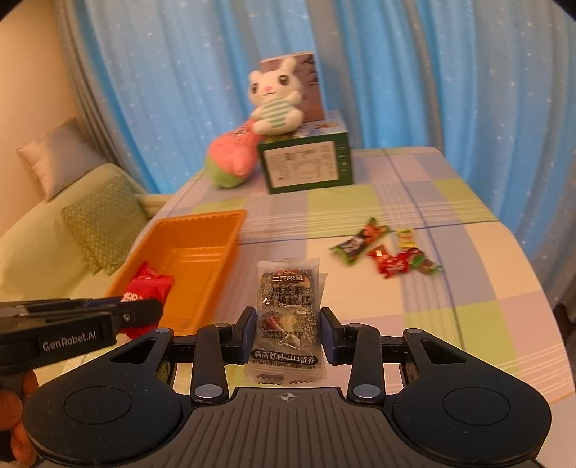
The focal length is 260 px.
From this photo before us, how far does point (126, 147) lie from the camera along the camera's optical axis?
4.134 feet

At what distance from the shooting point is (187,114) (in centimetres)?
101.7

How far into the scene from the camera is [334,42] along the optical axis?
581mm

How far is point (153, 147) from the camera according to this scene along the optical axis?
124.1 centimetres

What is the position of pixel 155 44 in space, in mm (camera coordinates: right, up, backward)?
(-566, 879, -804)

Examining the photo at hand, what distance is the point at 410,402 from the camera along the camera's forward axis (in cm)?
5.1

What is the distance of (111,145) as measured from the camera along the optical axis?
4.134 feet

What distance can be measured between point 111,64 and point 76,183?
657mm

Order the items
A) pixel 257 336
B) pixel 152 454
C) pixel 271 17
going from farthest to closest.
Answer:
pixel 271 17
pixel 257 336
pixel 152 454

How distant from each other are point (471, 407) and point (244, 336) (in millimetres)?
84

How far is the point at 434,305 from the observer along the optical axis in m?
0.324

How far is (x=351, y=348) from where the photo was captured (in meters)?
0.094

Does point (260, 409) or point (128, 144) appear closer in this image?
point (260, 409)

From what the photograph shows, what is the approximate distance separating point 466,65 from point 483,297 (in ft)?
2.276

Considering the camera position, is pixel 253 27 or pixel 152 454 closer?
pixel 152 454

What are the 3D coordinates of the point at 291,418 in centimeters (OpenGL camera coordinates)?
(0.1, -3.6, -4.9)

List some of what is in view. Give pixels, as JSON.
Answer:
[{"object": "dark clear-wrapped packet", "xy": [288, 306]}]

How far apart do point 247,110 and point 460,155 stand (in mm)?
793
